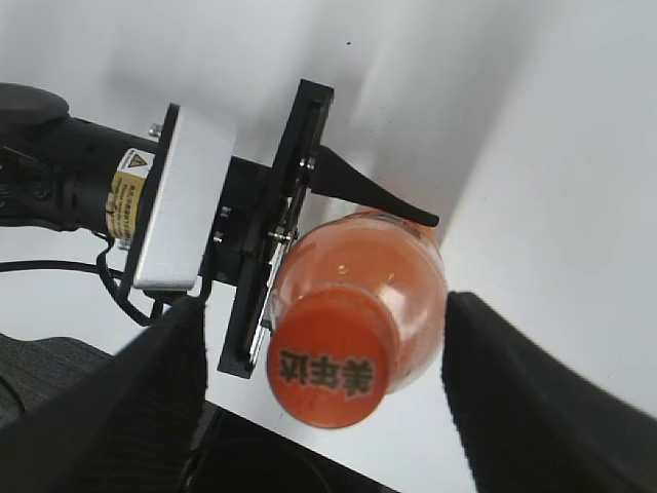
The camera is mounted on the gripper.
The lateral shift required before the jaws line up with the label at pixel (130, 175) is 9.2 centimetres to the left.
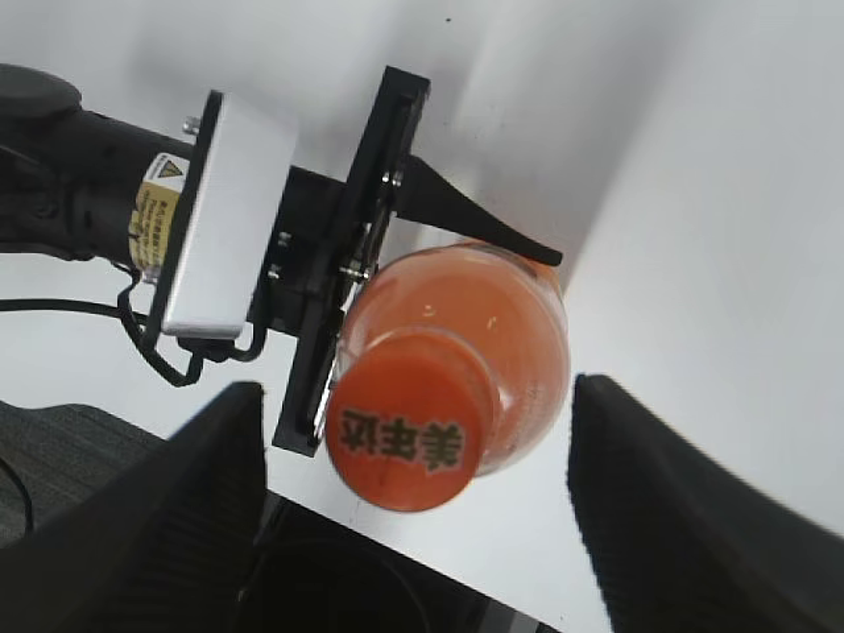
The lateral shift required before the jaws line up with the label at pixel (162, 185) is 9.2 centimetres to the left.
